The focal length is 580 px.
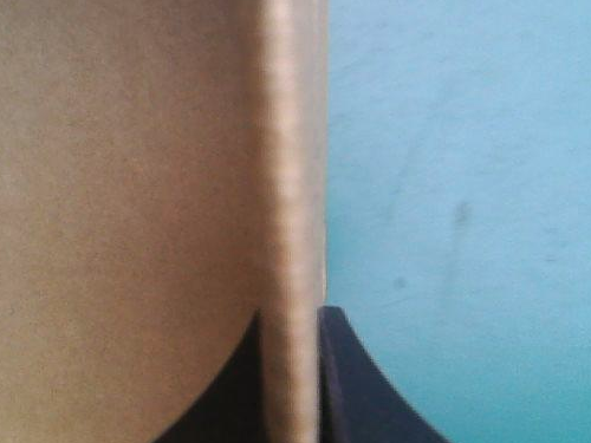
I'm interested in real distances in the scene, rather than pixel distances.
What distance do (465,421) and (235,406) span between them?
209 millimetres

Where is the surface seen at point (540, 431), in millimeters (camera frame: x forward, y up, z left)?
(266, -93, -109)

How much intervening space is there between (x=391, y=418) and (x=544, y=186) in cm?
19.9

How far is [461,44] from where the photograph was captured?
240mm

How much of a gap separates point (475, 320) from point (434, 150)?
0.251 feet

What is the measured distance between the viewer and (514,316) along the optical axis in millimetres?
258

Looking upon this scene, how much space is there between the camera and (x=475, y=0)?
23.7 cm

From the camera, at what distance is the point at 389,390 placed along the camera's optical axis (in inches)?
3.54

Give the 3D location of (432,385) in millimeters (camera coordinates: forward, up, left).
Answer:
(260, -72, -60)

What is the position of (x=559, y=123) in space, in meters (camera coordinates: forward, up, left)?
(0.247, 0.042, -0.111)

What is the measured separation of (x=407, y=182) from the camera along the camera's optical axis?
9.74 inches

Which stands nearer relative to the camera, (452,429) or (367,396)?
(367,396)

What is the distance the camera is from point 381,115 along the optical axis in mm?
242

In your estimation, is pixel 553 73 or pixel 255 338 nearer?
pixel 255 338

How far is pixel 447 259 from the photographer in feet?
0.831

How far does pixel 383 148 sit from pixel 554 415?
0.142 meters

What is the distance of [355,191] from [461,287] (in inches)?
2.47

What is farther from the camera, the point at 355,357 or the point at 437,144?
the point at 437,144

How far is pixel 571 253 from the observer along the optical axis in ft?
0.840

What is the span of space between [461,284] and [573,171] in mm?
67

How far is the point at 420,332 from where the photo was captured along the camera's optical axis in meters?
0.257
